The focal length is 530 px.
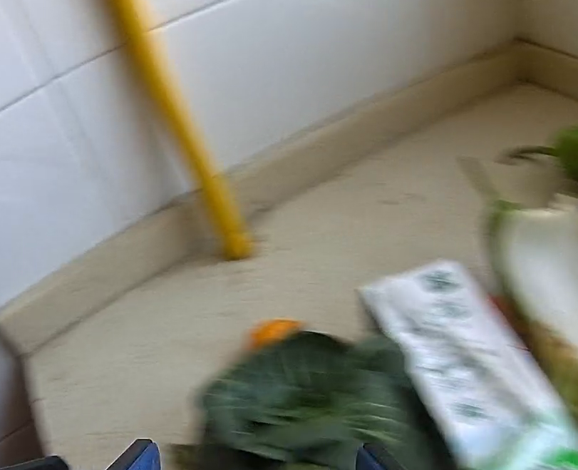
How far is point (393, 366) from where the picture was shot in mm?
232

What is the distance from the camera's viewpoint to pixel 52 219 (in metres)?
0.358

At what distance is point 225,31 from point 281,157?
0.370ft

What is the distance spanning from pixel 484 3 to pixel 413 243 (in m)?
0.283

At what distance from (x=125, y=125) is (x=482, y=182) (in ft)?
0.896

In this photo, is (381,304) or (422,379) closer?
(422,379)

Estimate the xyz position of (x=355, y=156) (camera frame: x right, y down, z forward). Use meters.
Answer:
(0.058, -0.069, 0.460)

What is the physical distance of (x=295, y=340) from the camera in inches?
9.30

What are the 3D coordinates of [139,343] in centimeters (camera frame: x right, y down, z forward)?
(-10.7, 7.5, 36.3)

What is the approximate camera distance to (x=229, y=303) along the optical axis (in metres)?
0.371

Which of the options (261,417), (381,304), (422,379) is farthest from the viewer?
(381,304)

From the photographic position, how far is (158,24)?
336 mm

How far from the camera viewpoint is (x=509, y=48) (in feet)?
1.661

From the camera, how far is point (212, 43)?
363 mm

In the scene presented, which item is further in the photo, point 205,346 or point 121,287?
point 121,287

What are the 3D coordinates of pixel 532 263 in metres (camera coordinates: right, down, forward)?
(0.133, 0.011, 0.270)

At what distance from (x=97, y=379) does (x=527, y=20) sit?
1.752 ft

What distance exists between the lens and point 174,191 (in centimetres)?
40.2

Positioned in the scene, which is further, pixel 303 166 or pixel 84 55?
pixel 303 166

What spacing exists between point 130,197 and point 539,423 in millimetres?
312

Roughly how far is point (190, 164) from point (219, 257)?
0.081 meters

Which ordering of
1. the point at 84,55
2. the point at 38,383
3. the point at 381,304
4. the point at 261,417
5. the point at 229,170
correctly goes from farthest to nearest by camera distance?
1. the point at 229,170
2. the point at 38,383
3. the point at 84,55
4. the point at 381,304
5. the point at 261,417

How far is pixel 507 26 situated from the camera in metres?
0.504
